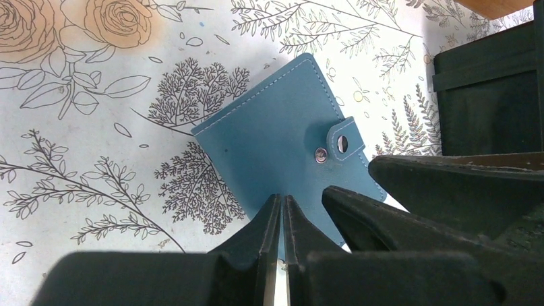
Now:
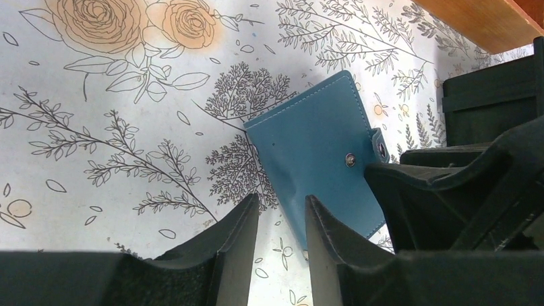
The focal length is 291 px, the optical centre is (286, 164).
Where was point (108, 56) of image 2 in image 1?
[17, 67]
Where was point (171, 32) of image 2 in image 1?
[97, 31]
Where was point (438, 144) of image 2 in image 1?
[430, 127]
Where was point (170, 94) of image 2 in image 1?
[104, 103]
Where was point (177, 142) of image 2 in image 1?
[118, 158]
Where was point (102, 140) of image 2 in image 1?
[22, 166]
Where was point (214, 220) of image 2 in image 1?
[171, 239]
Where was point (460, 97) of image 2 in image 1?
[452, 74]
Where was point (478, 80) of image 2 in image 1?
[471, 53]
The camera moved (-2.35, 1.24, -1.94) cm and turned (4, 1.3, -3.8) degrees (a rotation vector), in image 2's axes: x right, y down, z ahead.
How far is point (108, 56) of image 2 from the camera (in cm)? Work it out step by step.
Match in image 1: (17, 67)
Lens distortion: small
Without the rotation = (17, 67) rotated by (-4, -1.3, 3.8) degrees = (17, 70)
Disparity in x = 17 - 108 = -91 px
Pixels from centre = 17 - 286 = -269 px
Depth = (focal length · move right - pixels from centre · move ahead) / disparity = (291 · (-2.35) - (-269) · (-1.94)) / (-91) = (-683.85 - 521.86) / (-91) = -1205.71 / (-91) = 13.2 cm
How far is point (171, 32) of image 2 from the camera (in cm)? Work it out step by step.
Match in image 1: (97, 31)
Lens distortion: small
Without the rotation = (97, 31) rotated by (-4, -1.3, 3.8) degrees = (102, 41)
Disparity in x = 102 - 171 = -69 px
Pixels from centre = 102 - 286 = -184 px
Depth = (focal length · move right - pixels from centre · move ahead) / disparity = (291 · (-2.35) - (-184) · (-1.94)) / (-69) = (-683.85 - 356.96) / (-69) = -1040.81 / (-69) = 15.1 cm
